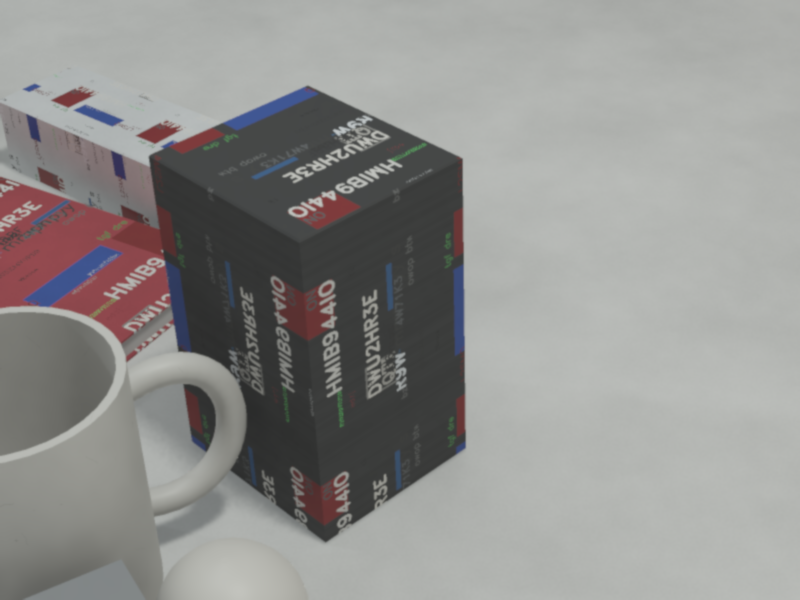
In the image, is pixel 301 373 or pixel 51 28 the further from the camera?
pixel 51 28

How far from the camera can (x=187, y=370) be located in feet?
1.484

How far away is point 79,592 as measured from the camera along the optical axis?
1.353 ft

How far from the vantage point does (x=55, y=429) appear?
1.589 feet

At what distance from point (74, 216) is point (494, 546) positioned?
270 mm

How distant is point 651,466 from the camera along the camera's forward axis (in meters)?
0.517

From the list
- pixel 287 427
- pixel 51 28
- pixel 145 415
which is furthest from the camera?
pixel 51 28

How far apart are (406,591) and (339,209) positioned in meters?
0.129

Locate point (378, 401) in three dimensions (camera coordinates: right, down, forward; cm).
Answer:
(-0.7, 3.4, 47.9)

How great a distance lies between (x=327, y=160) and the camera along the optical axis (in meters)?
0.459

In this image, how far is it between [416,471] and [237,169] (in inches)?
5.07

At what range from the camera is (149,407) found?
0.554 m

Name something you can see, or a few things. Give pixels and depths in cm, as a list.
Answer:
- mug (98,463): 41.8 cm

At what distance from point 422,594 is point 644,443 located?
0.109m

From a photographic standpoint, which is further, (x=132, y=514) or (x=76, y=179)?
(x=76, y=179)

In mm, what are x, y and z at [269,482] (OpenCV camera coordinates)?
(-45, 63, 502)

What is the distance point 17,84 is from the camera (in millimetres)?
788

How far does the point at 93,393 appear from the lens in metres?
0.468
